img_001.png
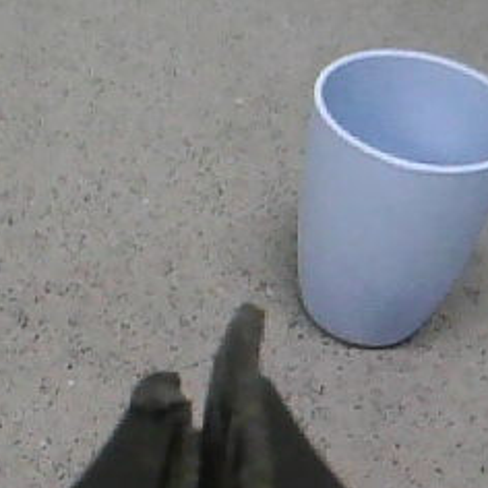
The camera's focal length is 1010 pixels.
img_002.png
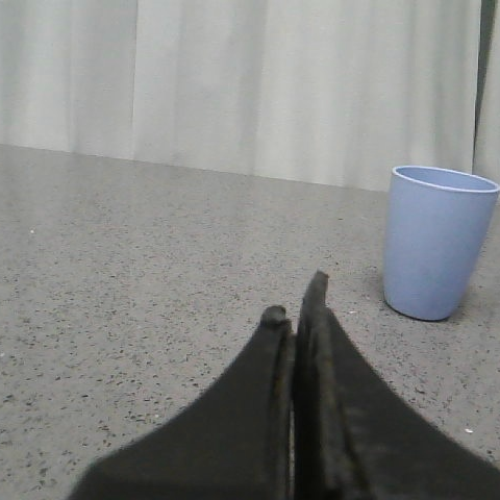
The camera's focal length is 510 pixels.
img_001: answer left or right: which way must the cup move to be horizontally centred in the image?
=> Left
